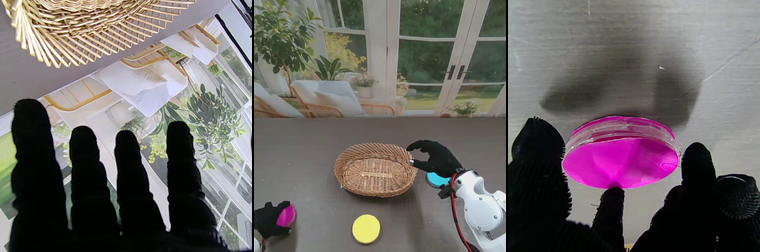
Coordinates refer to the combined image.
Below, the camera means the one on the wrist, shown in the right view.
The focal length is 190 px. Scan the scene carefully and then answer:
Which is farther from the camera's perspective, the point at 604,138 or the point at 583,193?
the point at 583,193

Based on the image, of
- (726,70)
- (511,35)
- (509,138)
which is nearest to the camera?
(511,35)

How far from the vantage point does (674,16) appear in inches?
3.24

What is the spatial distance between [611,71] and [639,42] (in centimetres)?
2.1

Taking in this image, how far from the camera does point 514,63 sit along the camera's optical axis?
9.5 cm

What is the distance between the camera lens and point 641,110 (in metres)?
0.127

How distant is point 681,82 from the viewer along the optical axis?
110mm

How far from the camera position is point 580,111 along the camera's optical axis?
123 millimetres

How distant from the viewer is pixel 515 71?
3.90 inches

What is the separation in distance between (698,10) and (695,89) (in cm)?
4.5

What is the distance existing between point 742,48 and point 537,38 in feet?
0.318

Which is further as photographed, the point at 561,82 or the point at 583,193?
the point at 583,193

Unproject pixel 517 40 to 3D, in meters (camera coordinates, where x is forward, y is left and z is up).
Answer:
(0.087, 0.050, 0.037)

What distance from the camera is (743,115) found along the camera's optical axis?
0.454 ft

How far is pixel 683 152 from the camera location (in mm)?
174

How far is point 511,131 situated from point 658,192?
0.184m

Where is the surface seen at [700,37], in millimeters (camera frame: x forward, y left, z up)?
(90, -31, 42)

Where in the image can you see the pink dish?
(621, 154)
